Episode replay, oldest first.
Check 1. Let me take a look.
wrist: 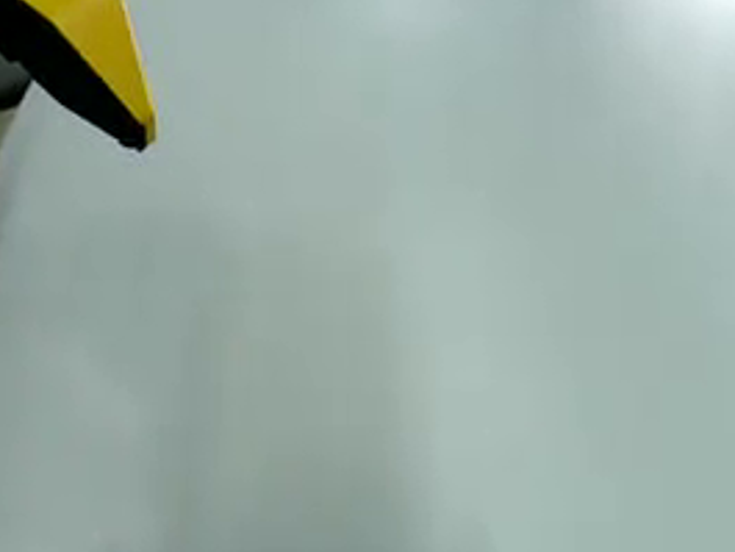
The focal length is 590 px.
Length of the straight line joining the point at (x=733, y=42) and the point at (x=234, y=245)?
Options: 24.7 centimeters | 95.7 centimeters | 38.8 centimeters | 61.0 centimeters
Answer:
38.8 centimeters
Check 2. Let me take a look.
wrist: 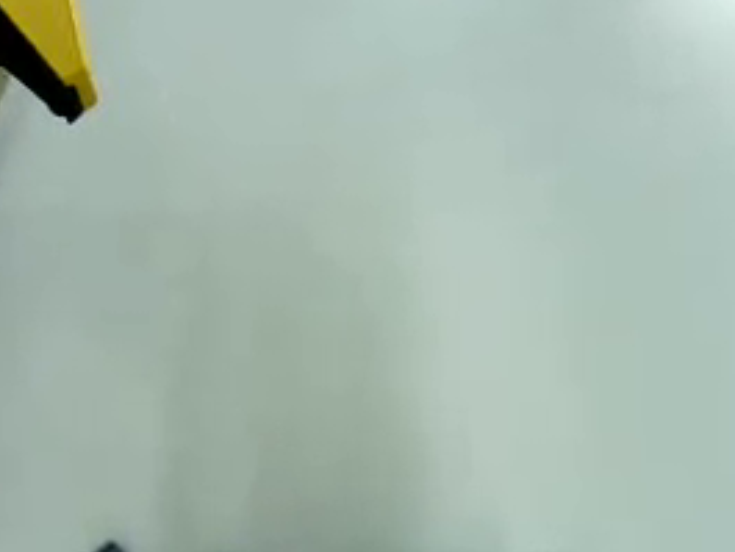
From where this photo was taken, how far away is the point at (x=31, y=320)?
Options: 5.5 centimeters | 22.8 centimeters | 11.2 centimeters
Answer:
22.8 centimeters
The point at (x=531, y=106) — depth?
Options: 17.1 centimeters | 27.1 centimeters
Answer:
27.1 centimeters
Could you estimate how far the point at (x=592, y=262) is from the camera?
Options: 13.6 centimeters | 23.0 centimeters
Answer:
23.0 centimeters
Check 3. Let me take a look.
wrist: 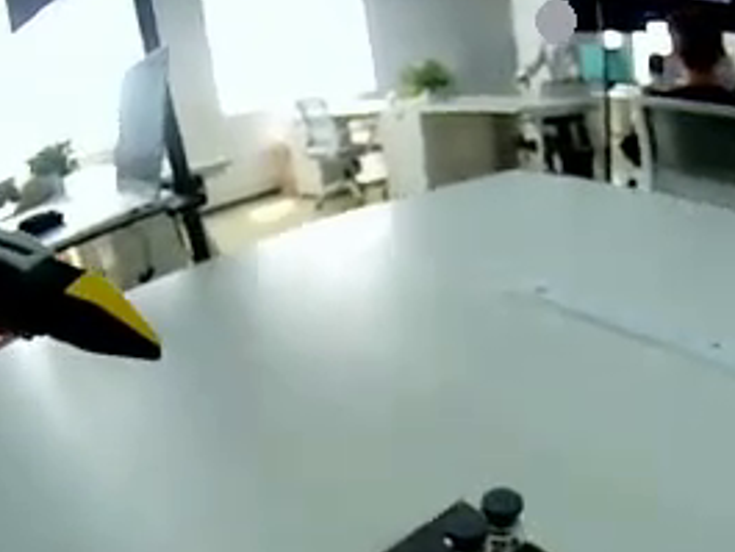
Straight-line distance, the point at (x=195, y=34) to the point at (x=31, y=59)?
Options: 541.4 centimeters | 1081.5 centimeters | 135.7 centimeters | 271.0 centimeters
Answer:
135.7 centimeters
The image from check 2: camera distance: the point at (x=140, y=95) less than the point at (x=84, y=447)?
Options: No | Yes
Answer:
No
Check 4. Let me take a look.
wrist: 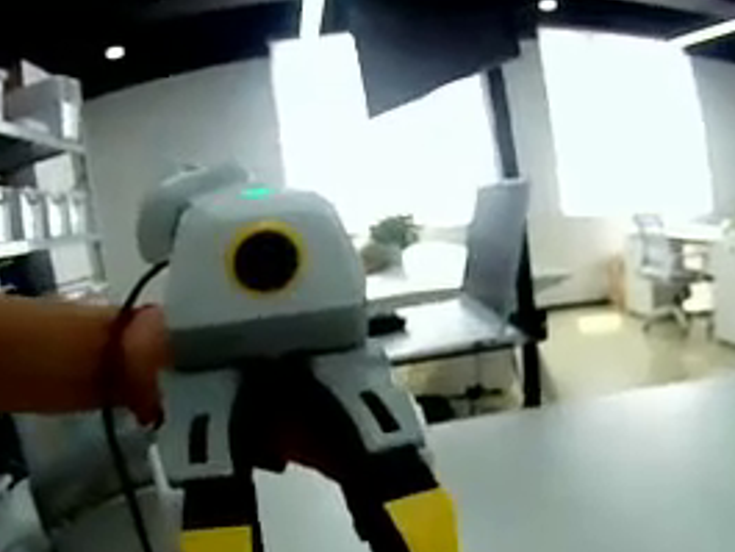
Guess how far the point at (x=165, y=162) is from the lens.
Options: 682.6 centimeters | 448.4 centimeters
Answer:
448.4 centimeters
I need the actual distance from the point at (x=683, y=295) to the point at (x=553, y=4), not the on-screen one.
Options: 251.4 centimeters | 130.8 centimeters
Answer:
251.4 centimeters
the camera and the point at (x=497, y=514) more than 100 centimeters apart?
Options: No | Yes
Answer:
No
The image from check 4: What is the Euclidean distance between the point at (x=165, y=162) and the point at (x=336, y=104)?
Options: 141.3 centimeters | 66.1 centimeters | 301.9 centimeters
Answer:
141.3 centimeters
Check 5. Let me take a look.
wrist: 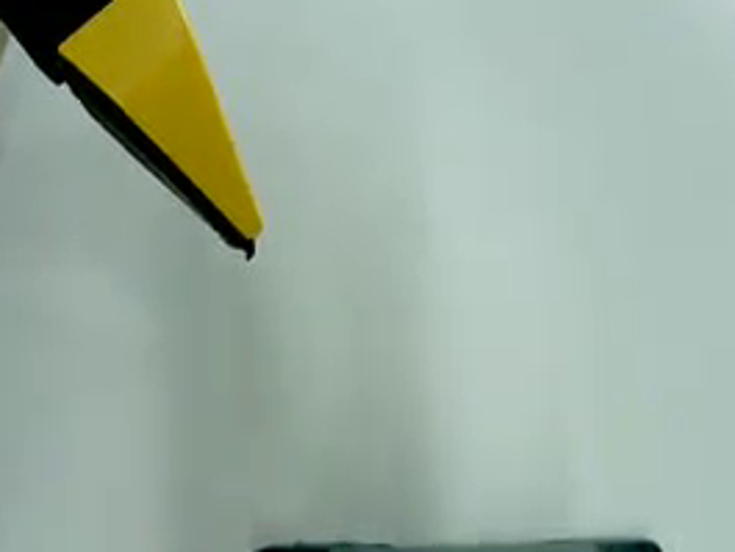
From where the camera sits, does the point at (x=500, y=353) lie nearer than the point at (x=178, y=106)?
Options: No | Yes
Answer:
No
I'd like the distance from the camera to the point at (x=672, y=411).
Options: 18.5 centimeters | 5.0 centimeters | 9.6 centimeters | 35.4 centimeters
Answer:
18.5 centimeters
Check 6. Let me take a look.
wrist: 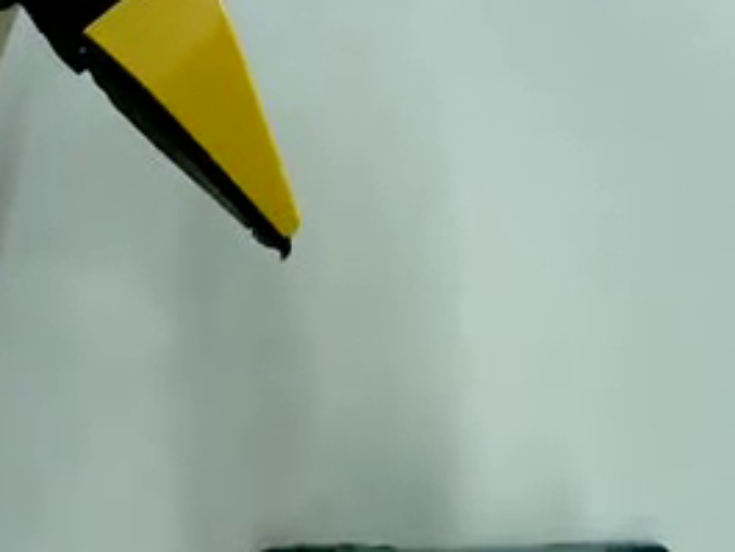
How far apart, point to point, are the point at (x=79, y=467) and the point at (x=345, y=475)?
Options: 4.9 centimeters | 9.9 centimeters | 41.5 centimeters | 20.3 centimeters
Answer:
9.9 centimeters
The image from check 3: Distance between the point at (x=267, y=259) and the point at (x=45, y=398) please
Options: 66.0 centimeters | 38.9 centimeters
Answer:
38.9 centimeters
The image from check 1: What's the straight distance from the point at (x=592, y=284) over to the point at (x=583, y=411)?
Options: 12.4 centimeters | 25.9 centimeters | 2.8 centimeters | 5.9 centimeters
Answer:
5.9 centimeters
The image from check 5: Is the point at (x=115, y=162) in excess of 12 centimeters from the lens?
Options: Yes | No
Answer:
Yes
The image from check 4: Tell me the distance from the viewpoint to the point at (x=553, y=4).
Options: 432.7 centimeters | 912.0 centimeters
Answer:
432.7 centimeters
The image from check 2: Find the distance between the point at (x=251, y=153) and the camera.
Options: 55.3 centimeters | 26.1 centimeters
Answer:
26.1 centimeters
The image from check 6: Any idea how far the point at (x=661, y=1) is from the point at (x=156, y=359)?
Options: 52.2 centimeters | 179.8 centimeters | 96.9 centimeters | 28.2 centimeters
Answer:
28.2 centimeters
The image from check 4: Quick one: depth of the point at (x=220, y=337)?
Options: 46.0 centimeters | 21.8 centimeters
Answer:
21.8 centimeters
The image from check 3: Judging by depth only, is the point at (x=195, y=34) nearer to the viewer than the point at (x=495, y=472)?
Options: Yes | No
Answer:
No
